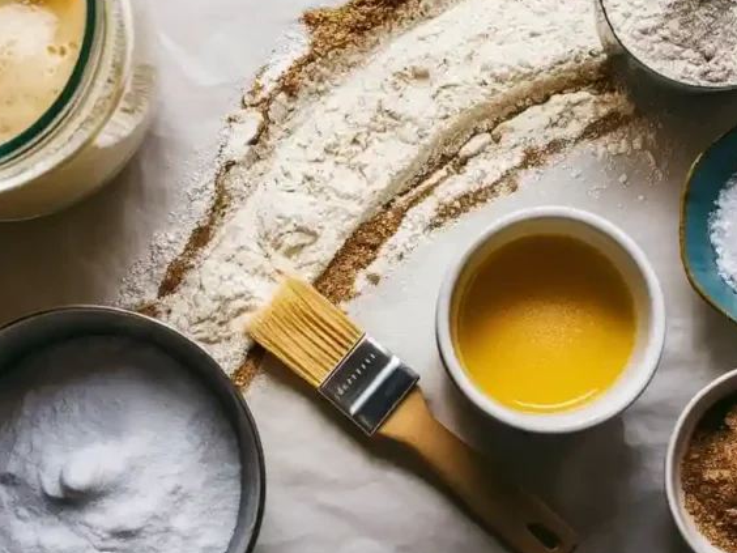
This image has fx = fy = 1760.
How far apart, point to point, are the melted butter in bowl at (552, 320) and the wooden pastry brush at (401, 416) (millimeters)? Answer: From the melted butter in bowl at (552, 320) to the wooden pastry brush at (401, 416) it is 69 millimetres.
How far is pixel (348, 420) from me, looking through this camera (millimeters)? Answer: The z-distance from the camera to pixel (348, 420) is 694 millimetres.
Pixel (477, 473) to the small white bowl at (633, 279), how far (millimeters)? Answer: A string stretched from pixel (477, 473) to the small white bowl at (633, 279) would measure 98 millimetres.
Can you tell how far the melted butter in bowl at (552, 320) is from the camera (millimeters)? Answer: In camera coordinates, the melted butter in bowl at (552, 320) has a depth of 687 millimetres.
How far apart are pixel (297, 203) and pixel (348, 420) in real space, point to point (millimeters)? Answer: Measured in 3D, the distance from pixel (297, 203) to pixel (348, 420) is 88 millimetres.
